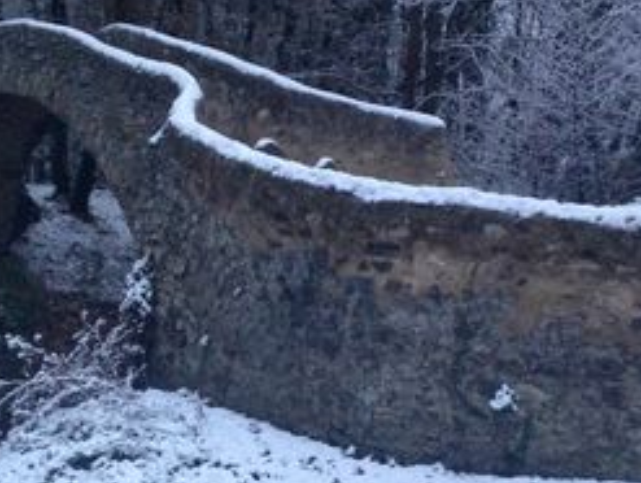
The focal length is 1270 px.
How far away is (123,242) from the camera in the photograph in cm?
2153

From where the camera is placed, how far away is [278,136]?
589 inches

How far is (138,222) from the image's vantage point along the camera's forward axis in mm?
12459

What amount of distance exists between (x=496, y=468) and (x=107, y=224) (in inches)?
567

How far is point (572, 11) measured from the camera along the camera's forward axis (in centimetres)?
1705

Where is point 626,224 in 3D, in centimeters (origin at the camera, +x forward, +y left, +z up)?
(875, -209, 11)

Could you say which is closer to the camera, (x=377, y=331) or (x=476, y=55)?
(x=377, y=331)

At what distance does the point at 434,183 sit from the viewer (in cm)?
1479

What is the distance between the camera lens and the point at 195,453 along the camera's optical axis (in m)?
9.48

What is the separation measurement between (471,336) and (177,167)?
3.80 m

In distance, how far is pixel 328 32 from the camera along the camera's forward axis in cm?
2279

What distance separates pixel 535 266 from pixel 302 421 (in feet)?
7.35

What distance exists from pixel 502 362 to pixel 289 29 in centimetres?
1467

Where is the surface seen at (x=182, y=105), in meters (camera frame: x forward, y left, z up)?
(12.36, 1.34, 1.31)

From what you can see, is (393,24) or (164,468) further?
(393,24)

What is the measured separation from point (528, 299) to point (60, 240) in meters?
13.2

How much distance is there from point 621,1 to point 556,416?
9.88 meters

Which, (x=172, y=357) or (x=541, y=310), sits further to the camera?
(x=172, y=357)

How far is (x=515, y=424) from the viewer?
29.5 feet

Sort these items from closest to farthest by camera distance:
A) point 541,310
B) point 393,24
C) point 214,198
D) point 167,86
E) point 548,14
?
1. point 541,310
2. point 214,198
3. point 167,86
4. point 548,14
5. point 393,24

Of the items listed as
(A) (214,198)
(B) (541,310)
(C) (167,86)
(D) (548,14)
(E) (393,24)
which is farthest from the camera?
(E) (393,24)

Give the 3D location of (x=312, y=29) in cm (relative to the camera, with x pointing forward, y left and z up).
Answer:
(2262, 15, 371)

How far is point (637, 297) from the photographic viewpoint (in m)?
8.73
